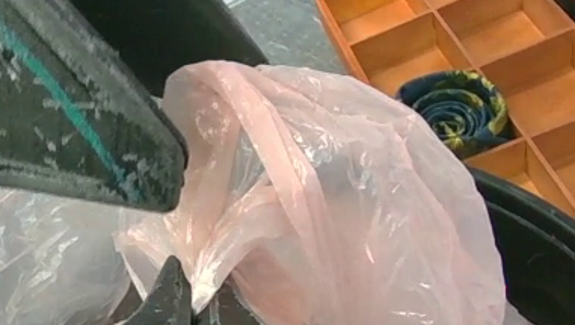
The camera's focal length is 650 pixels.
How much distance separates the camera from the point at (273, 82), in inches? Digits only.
5.3

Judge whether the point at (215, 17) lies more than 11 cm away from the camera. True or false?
true

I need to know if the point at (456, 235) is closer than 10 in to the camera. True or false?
true

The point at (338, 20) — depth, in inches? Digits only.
27.1

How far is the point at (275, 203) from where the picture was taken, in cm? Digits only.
12.2

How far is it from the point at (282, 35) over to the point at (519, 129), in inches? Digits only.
11.7

